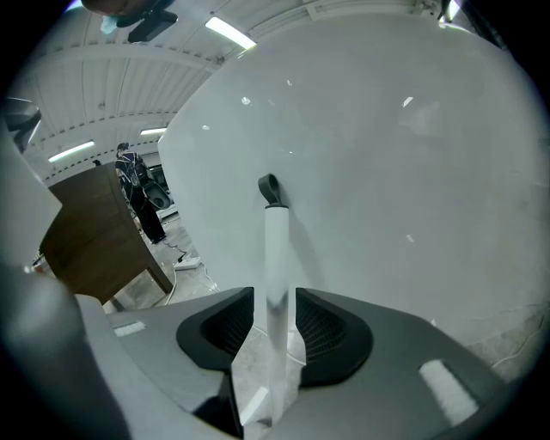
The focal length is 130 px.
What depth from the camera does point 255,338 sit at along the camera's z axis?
0.336 m

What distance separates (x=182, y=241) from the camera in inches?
49.00

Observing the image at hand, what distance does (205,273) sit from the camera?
0.667 metres

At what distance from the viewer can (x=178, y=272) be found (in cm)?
70.9

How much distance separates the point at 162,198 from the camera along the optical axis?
57.99 inches

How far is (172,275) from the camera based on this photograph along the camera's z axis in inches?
27.45

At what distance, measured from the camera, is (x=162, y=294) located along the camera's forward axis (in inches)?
21.20

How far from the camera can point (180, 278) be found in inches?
25.59

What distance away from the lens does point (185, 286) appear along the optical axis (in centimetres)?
58.4
